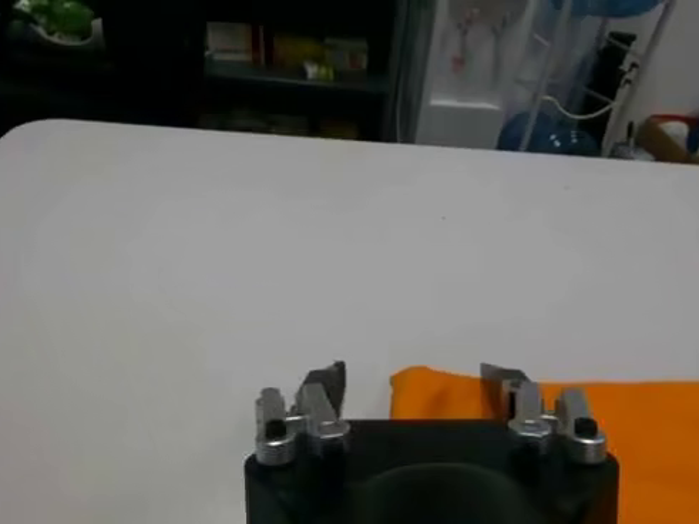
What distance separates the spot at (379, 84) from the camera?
63.7 inches, roughly.

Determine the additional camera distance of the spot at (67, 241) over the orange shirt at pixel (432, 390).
2.6 inches, approximately.

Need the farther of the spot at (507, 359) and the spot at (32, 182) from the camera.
Looks like the spot at (32, 182).

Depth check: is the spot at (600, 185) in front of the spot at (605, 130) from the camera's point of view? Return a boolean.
true

